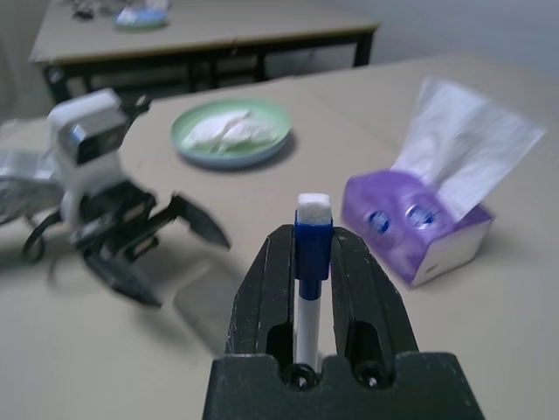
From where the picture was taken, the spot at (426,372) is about 2.5 inches away.
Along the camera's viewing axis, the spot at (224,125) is 20.3 inches out.
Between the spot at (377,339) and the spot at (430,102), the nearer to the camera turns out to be the spot at (377,339).
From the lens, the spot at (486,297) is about 13.1 inches away.
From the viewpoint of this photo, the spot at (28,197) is 12.3 inches away.
